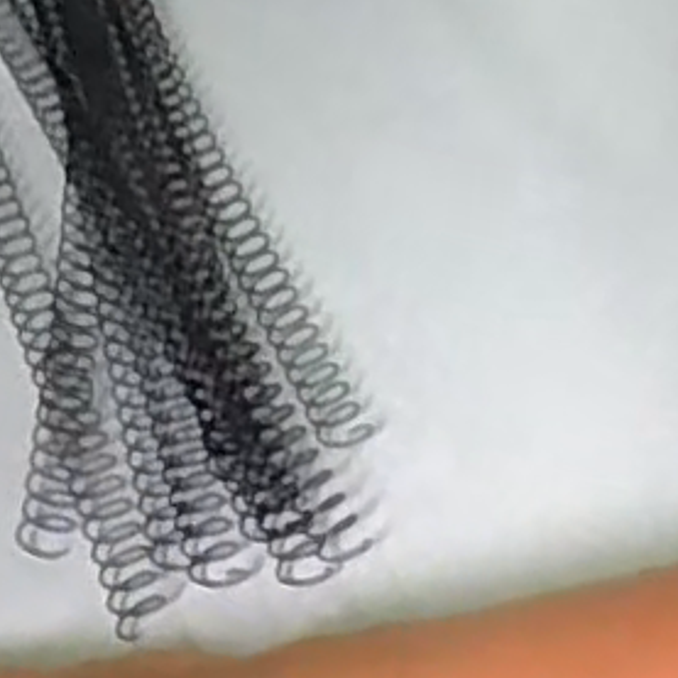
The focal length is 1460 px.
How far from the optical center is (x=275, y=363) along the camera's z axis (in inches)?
13.71

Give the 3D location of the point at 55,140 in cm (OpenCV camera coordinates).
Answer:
(-7.5, -5.2, 38.2)

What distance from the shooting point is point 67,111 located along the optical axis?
0.387m

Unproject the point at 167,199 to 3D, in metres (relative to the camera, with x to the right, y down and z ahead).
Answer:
(-0.044, -0.036, 0.374)

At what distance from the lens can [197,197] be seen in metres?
0.376

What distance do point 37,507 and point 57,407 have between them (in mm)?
26

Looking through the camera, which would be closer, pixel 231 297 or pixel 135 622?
pixel 135 622

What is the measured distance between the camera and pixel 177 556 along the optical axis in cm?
32.1

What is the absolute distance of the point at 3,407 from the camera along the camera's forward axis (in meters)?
0.340

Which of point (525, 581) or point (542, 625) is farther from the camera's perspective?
point (525, 581)

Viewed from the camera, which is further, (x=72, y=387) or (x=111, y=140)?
(x=111, y=140)

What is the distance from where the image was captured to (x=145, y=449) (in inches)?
13.16

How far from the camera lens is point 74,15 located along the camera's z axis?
406mm

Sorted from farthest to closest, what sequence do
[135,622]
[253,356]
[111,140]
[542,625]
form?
1. [111,140]
2. [253,356]
3. [135,622]
4. [542,625]

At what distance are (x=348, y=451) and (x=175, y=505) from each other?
0.042 metres

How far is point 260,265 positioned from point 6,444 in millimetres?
78

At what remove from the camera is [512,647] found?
0.872 ft

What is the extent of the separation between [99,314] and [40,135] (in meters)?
0.059

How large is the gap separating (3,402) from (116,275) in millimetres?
43

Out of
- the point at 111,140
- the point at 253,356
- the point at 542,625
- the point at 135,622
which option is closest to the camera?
the point at 542,625

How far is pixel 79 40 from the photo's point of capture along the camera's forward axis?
0.402 m

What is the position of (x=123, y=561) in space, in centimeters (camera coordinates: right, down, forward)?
(-4.7, 4.8, 31.9)

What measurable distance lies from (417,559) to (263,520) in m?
0.035
